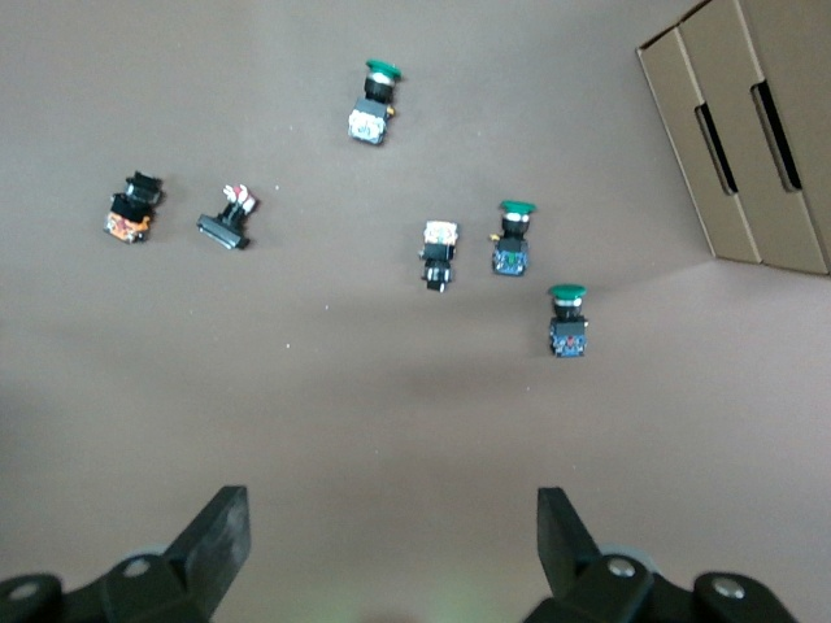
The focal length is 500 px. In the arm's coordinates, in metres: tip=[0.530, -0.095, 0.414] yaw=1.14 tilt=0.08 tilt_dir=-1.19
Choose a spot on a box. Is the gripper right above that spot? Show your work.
Box: pixel (760, 131)
Spot straight below the gripper: (425, 301)
Error right in the picture ≈ 0.271 m
Error up in the picture ≈ 0.158 m
Picture right, in the arm's axes = (cos(yaw), sin(yaw)) = (cos(1.14), sin(1.14)) = (0.418, 0.909)
Picture up, in the arm's axes = (-sin(yaw), cos(yaw)) = (-0.909, 0.418)
Move = error right × picture right + error up × picture up = 0.271 × (0.418, 0.909) + 0.158 × (-0.909, 0.418) = (-0.030, 0.312) m
New position = tip + move = (0.530, -0.095) + (-0.030, 0.312) = (0.500, 0.217) m
Length of the move = √((-0.030)² + 0.312²) = 0.313 m
Lined up (within 0.02 m)? 0.313 ≥ 0.02, so no
